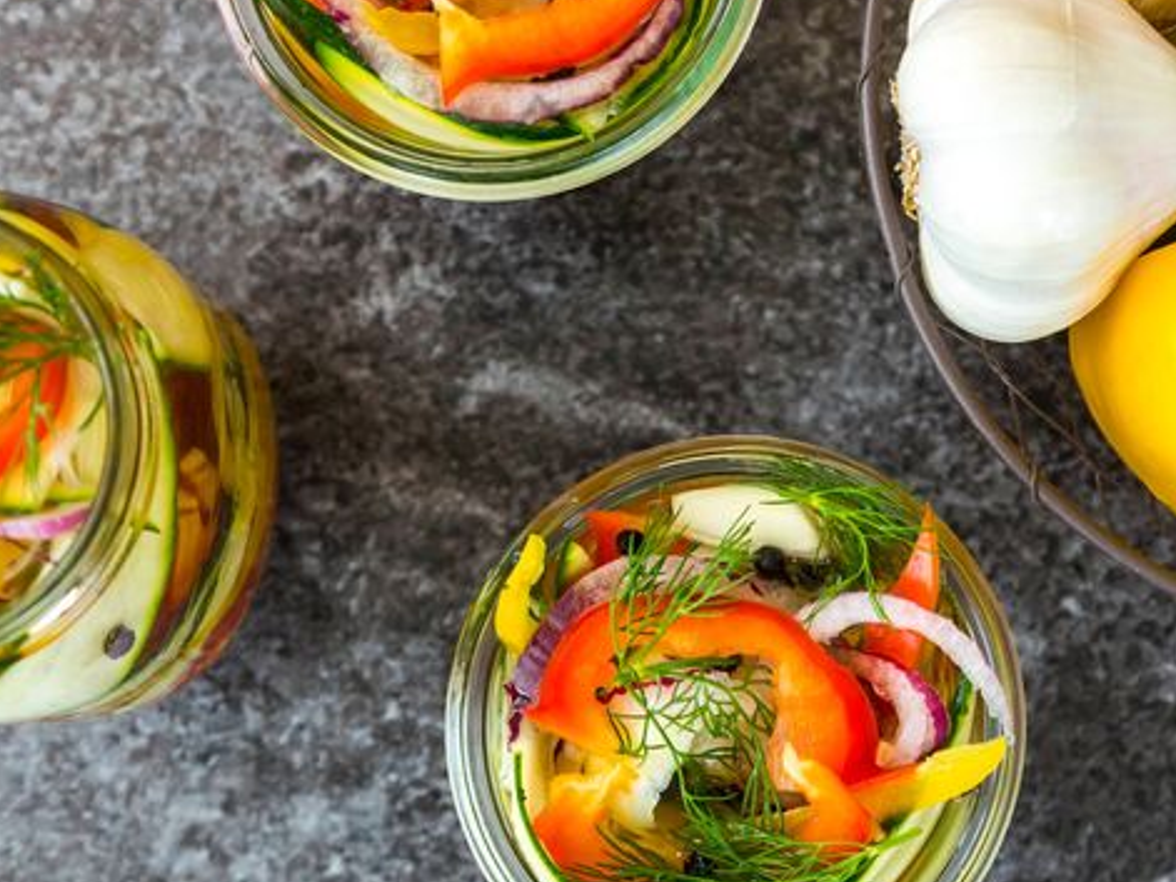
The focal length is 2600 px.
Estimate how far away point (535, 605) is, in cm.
48.0
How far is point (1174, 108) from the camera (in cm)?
45.5
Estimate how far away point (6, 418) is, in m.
0.427
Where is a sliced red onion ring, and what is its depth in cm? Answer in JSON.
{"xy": [490, 93], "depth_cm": 46.3}
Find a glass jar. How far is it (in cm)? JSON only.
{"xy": [88, 530], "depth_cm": 42.0}
